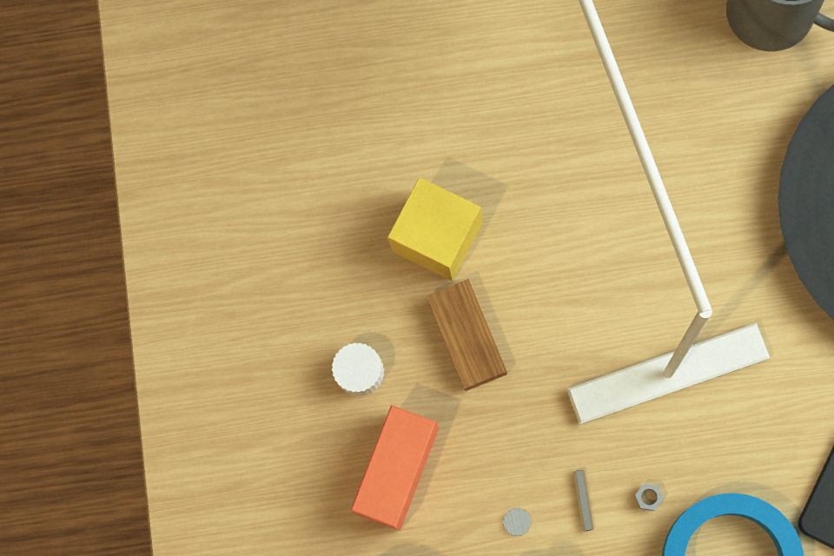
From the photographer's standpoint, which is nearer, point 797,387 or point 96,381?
point 797,387

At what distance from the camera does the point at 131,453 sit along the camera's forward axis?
2.122 m

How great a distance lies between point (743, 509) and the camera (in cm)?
126.2

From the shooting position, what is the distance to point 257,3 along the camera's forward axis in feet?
4.580

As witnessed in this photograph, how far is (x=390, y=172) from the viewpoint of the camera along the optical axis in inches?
53.49

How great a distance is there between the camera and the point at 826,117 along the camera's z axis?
4.343 feet

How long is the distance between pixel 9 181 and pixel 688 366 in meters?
1.205

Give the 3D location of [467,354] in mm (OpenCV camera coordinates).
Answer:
(41, 61, 1305)

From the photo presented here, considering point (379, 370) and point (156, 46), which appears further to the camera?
point (156, 46)

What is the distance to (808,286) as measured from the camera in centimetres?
129.2

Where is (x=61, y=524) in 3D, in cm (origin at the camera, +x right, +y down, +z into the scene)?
(-45.9, 31.8, 211.0)

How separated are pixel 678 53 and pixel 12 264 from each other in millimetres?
1130

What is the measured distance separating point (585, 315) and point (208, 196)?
32.8cm

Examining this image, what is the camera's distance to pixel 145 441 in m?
1.327

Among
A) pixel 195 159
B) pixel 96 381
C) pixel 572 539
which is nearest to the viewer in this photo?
pixel 572 539

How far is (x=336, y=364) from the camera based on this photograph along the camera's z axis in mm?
1302
